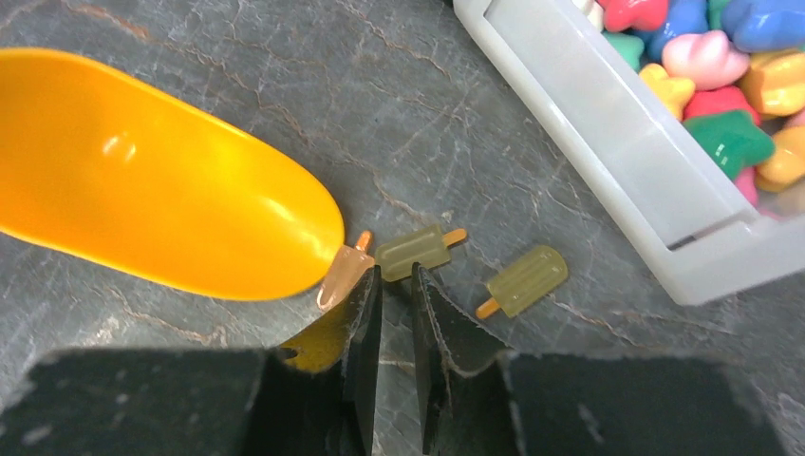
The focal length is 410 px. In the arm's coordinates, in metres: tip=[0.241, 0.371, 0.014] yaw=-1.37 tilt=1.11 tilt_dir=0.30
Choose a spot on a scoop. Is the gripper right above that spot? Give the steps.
Scoop: pixel (143, 189)
Where the gripper would land: (399, 276)
Offset right in the image ≈ -0.085 m
Offset up in the image ≈ 0.029 m
Image right, in the arm's axes = (cos(yaw), sin(yaw)) = (cos(-1.37), sin(-1.37)) = (0.199, -0.980)
Image up, in the arm's axes = (-sin(yaw), cos(yaw)) = (0.980, 0.199)
Move = offset right × image right + offset up × image up = -0.085 × (0.199, -0.980) + 0.029 × (0.980, 0.199) = (0.012, 0.089) m
New position = tip + move = (0.241, 0.371) + (0.012, 0.089) = (0.253, 0.460) m
Distance to move = √(0.012² + 0.089²) = 0.090 m
Lined up (within 0.02 m)? 0.090 ≥ 0.02, so no
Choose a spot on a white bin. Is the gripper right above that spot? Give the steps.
White bin: pixel (675, 204)
Where the gripper would land: (399, 276)
Offset right in the image ≈ 0.080 m
Offset up in the image ≈ 0.013 m
Image right, in the arm's axes = (cos(yaw), sin(yaw)) = (cos(-1.37), sin(-1.37)) = (0.199, -0.980)
Image up, in the arm's axes = (-sin(yaw), cos(yaw)) = (0.980, 0.199)
Move = offset right × image right + offset up × image up = 0.080 × (0.199, -0.980) + 0.013 × (0.980, 0.199) = (0.029, -0.076) m
New position = tip + move = (0.241, 0.371) + (0.029, -0.076) = (0.270, 0.295) m
Distance to move = √(0.029² + (-0.076)²) = 0.081 m
Lined up (within 0.02 m)? 0.081 ≥ 0.02, so no
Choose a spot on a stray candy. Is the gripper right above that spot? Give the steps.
Stray candy: pixel (529, 279)
Where the gripper would land: (399, 276)
Offset right in the image ≈ 0.046 m
Offset up in the image ≈ -0.002 m
Image right, in the arm's axes = (cos(yaw), sin(yaw)) = (cos(-1.37), sin(-1.37)) = (0.199, -0.980)
Image up, in the arm's axes = (-sin(yaw), cos(yaw)) = (0.980, 0.199)
Move = offset right × image right + offset up × image up = 0.046 × (0.199, -0.980) + (-0.002) × (0.980, 0.199) = (0.007, -0.045) m
New position = tip + move = (0.241, 0.371) + (0.007, -0.045) = (0.248, 0.326) m
Distance to move = √(0.007² + (-0.045)²) = 0.046 m
Lined up (within 0.02 m)? 0.046 ≥ 0.02, so no
